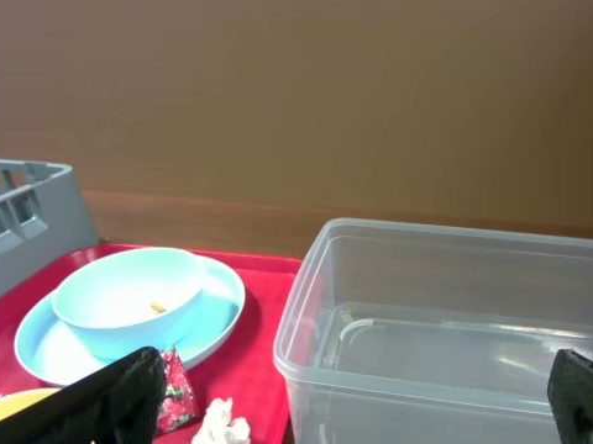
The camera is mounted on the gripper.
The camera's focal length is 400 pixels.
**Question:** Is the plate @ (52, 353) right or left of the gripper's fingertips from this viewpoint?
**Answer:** left

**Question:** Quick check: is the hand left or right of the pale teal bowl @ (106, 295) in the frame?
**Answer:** right

